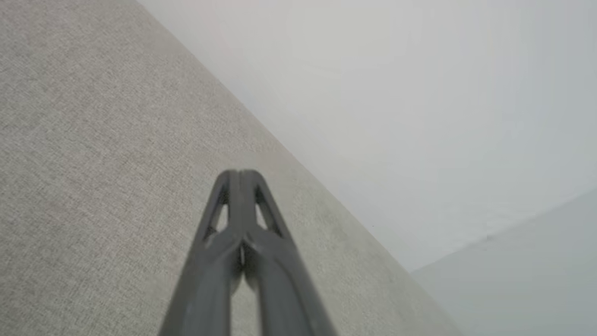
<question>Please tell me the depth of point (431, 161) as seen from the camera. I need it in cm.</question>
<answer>73.4 cm</answer>
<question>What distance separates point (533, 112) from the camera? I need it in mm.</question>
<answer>671 mm</answer>
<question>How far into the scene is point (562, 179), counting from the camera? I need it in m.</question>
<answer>0.772 m</answer>
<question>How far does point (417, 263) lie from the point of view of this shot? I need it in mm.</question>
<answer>921 mm</answer>
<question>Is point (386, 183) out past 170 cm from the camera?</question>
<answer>No</answer>
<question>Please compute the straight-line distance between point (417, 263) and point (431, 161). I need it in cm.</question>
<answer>29.4 cm</answer>
